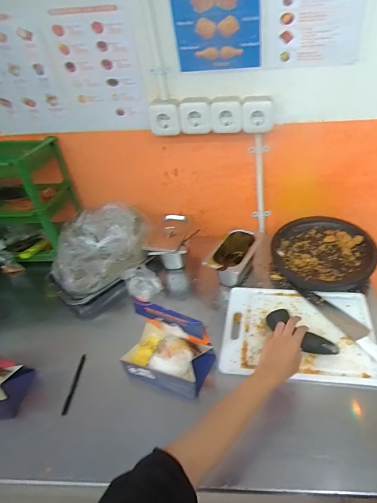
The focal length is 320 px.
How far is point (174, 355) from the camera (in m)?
0.619
